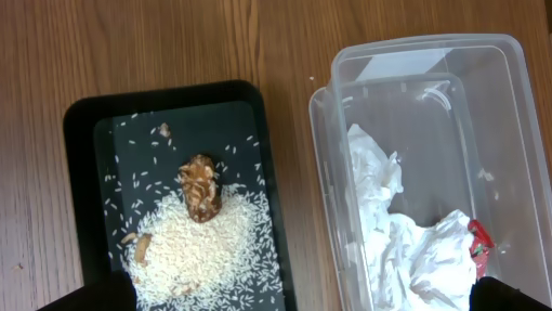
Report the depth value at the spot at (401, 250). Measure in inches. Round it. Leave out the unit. 14
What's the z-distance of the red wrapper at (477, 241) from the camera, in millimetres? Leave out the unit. 343
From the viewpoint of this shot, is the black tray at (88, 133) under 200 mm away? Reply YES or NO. NO
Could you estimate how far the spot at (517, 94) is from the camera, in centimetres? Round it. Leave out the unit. 32
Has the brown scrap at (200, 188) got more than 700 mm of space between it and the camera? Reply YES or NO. NO
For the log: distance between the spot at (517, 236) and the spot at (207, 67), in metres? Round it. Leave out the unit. 0.38
